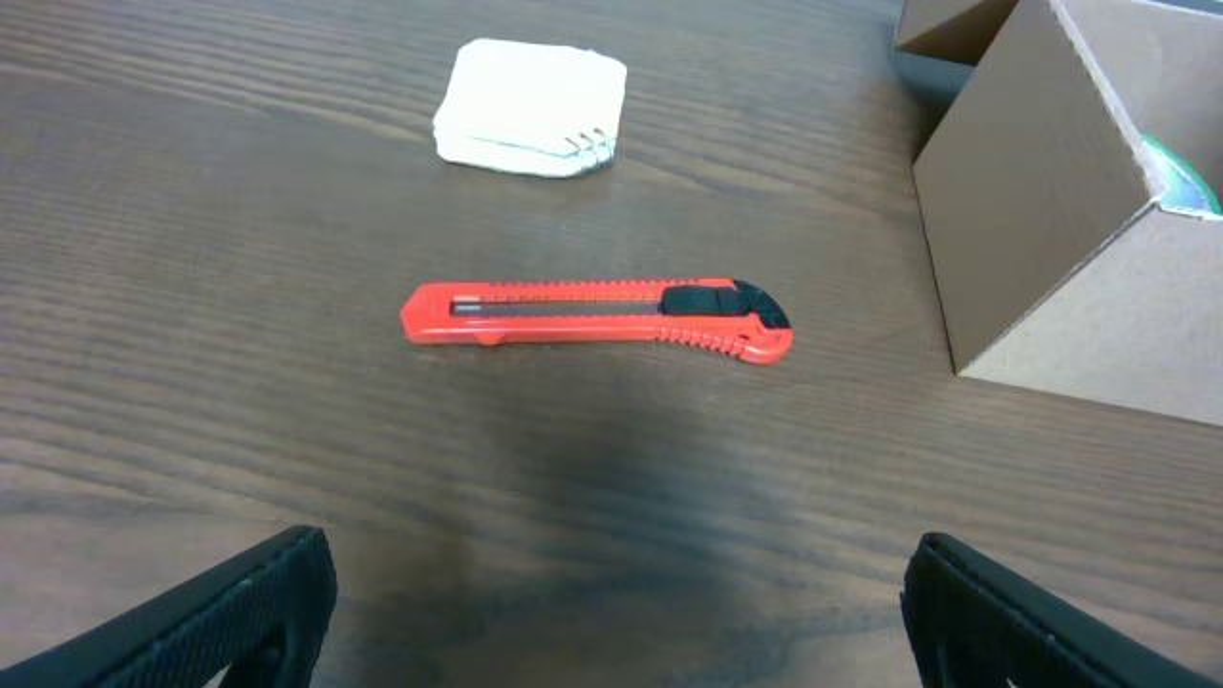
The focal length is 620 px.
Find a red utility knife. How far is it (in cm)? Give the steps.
Location: (711, 314)
Opposite edges: (408, 301), (788, 323)
Span in pixels = sqrt((788 - 408)^2 + (323 - 301)^2) = 381 px
Physical span ≈ 14.4 cm
Depth = focal length * physical span / span in pixels = 620 * 14.4 / 381 = 23.4 cm
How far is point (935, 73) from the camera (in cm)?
38.8
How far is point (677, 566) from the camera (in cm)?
19.6
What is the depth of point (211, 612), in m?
0.07
